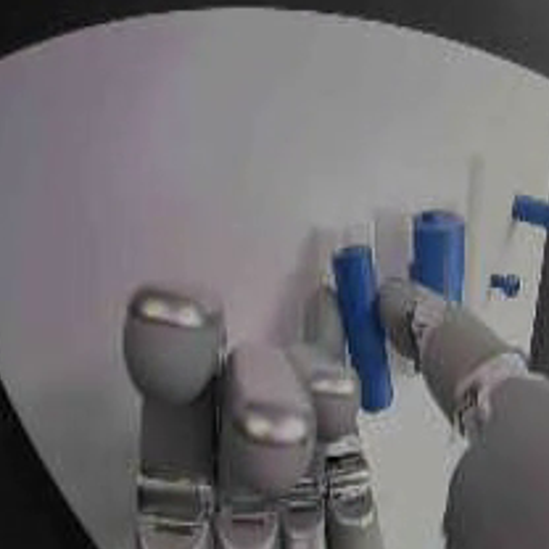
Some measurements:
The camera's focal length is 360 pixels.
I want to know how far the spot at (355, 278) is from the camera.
Its depth is about 13.0 centimeters.
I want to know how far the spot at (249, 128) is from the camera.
Its depth is about 12.0 centimeters.
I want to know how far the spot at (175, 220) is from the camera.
Its depth is about 11.3 centimeters.
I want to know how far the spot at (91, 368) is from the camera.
Its depth is about 10.5 centimeters.
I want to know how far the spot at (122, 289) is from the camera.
Its depth is about 10.8 centimeters.
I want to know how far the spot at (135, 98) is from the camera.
Its depth is about 10.1 centimeters.
